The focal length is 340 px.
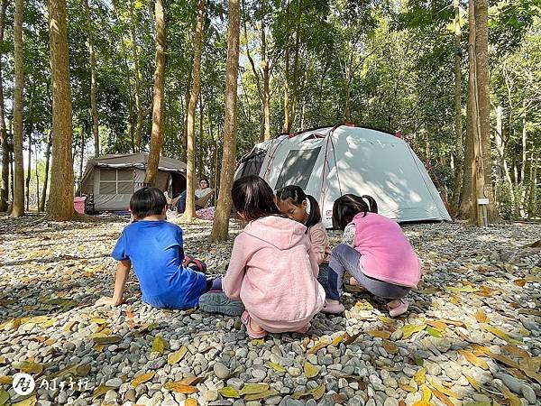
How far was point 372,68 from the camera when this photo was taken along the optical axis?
15.0 m

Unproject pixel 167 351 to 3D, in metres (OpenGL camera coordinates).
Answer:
(-0.55, -0.78, -1.78)

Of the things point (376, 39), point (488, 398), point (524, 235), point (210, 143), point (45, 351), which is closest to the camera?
point (488, 398)

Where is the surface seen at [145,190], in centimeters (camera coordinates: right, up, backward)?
(-89, 9, -239)

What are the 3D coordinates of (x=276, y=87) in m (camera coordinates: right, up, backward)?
(0.33, 6.50, -18.92)

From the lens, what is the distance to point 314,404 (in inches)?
53.8

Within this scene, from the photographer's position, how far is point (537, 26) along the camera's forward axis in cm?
1268

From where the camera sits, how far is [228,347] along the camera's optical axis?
5.97 ft

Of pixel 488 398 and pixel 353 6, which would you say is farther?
pixel 353 6

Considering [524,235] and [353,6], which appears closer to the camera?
[524,235]

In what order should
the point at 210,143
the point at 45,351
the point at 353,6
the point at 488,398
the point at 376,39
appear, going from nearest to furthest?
the point at 488,398 < the point at 45,351 < the point at 353,6 < the point at 376,39 < the point at 210,143

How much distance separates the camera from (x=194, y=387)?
1.46m

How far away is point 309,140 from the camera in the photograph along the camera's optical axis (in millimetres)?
7109

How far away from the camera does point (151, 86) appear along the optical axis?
1585cm

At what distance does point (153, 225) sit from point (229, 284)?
0.77m

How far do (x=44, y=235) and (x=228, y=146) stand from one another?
3554 mm

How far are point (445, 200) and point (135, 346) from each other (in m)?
9.84

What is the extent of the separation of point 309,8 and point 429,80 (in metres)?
6.77

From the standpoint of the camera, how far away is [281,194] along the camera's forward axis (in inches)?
102

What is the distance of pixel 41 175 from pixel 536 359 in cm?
6370

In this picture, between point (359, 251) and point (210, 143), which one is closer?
point (359, 251)

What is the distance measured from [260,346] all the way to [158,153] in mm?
5887

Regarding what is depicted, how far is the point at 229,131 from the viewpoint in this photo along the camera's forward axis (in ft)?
14.7
